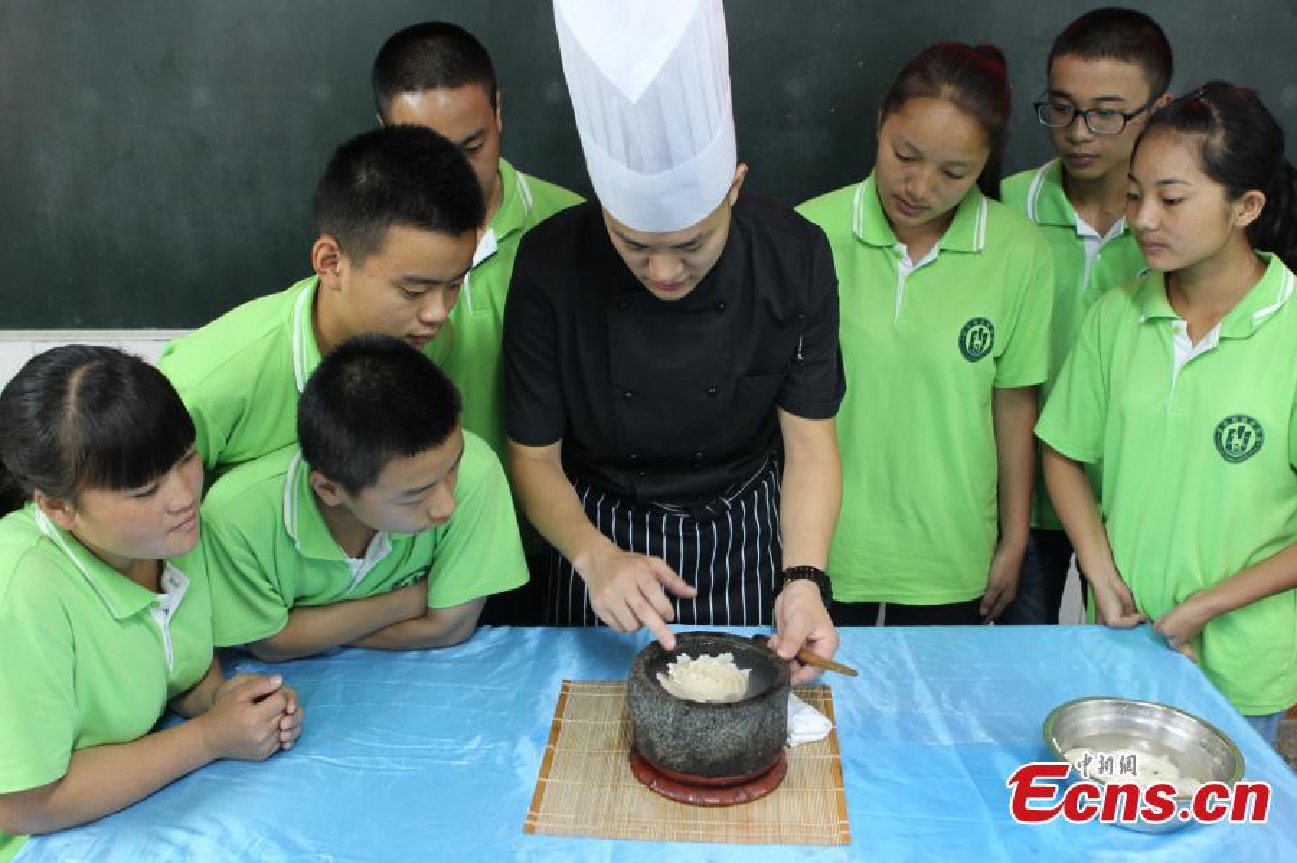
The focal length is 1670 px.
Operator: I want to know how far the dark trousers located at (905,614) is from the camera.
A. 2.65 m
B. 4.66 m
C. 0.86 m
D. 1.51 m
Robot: A.
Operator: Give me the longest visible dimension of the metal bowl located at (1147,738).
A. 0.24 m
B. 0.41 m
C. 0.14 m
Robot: A.
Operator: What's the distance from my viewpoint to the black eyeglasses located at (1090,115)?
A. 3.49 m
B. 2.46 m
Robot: B.
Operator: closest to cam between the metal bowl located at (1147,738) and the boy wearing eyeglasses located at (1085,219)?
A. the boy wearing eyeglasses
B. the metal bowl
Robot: B.
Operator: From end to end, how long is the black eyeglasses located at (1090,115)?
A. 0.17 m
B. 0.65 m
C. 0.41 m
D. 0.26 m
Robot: A.
